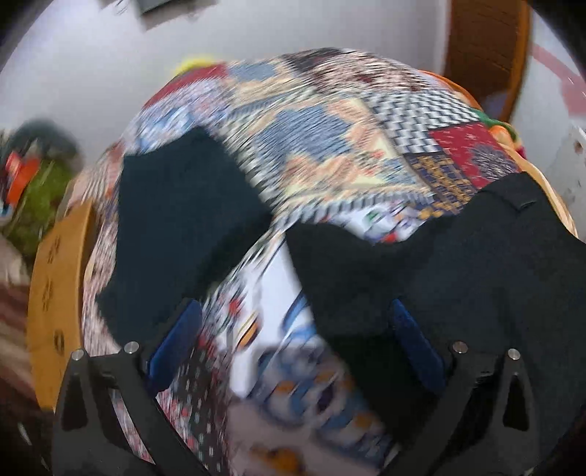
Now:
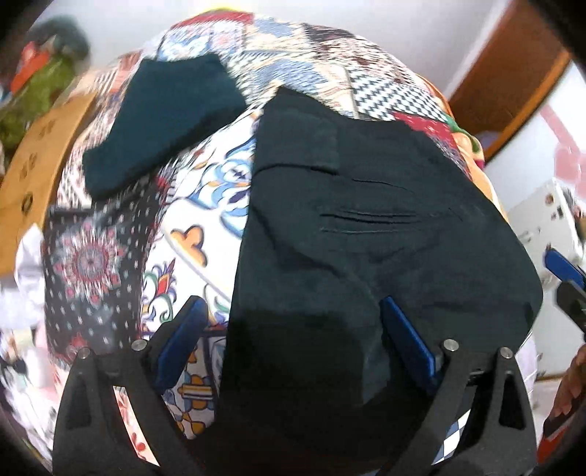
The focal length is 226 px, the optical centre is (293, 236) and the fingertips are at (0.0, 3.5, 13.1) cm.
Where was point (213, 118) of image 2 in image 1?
[233, 242]
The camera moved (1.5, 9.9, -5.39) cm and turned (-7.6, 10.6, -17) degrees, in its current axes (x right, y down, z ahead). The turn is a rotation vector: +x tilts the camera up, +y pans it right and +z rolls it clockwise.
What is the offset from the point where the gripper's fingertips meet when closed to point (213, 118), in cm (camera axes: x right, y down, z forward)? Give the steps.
Same point in image 1: (233, 242)
Lens distortion: too large to triangulate
Depth by eye ≈ 22.5 cm
Right of the camera ≈ -9.4 cm
Down from the camera ≈ -13.8 cm
From the fingertips = (right, down, depth) - fingertips = (-9.4, -13.8, 22.5) - (0.0, 3.5, 13.1) = (-9.4, -17.3, 9.4) cm
Between the fingers? no
